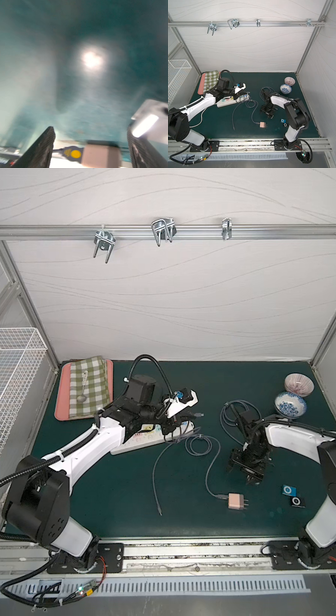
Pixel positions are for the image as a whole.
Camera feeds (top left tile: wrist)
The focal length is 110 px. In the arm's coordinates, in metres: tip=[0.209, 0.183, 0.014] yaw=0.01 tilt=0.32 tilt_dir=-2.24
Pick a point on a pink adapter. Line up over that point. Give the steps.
Pink adapter: pixel (100, 157)
Spot straight below the gripper: (92, 124)
Offset right in the image ≈ 0.013 m
Offset up in the image ≈ -0.049 m
Image right, in the arm's axes = (cos(yaw), sin(yaw)) = (cos(0.01), sin(0.01)) = (1.000, 0.010)
Image up, in the arm's axes = (-sin(yaw), cos(yaw)) = (-0.010, 1.000)
Move = offset right · image right + offset up · image up = 0.013 · (1.000, 0.010) + (-0.049) · (-0.010, 1.000) = (0.013, -0.049) m
Target = tip + move = (0.209, 0.183) + (0.013, -0.049) = (0.222, 0.134) m
Length of the move = √(0.013² + (-0.049)²) = 0.051 m
Lined up to begin with (within 0.02 m)? 0.051 ≥ 0.02, so no
